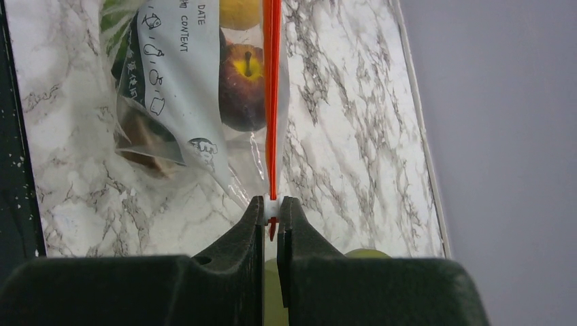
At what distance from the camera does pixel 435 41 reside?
0.686 meters

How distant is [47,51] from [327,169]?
40.0 cm

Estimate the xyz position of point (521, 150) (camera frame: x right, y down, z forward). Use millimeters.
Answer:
(458, -29, 578)

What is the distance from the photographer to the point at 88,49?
327 millimetres

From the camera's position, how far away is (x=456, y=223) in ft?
2.312

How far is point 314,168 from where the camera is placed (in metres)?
0.494

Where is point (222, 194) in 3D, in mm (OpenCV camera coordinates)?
(-91, 40, 395)

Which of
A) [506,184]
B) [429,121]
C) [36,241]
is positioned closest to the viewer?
[36,241]

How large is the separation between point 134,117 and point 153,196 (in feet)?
0.597

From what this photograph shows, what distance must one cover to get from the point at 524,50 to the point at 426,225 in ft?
1.298

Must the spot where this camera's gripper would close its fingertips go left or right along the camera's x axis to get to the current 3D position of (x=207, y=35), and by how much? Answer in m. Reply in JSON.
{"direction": "left", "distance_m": 0.042}

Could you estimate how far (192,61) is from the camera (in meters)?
0.169

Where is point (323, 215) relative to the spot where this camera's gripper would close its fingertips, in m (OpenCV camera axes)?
(0.061, 0.066, 0.342)

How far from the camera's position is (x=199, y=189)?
37.8cm

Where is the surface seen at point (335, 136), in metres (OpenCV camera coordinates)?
(0.081, -0.052, 0.532)

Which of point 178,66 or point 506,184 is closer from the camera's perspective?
point 178,66

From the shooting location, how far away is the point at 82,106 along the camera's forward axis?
316 millimetres

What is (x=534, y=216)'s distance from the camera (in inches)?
22.68

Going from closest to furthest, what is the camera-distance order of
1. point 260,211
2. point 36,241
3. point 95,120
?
point 260,211
point 36,241
point 95,120

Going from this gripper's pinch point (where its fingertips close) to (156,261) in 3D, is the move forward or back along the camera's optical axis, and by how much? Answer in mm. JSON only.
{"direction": "back", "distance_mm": 116}

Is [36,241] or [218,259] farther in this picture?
[36,241]

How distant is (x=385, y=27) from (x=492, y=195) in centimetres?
44.4

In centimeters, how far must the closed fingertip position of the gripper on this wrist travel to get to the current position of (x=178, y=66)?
9.7

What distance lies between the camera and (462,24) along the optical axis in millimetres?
633

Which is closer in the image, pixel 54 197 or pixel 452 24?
pixel 54 197

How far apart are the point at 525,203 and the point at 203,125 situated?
0.676 metres

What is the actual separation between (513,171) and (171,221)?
0.647m
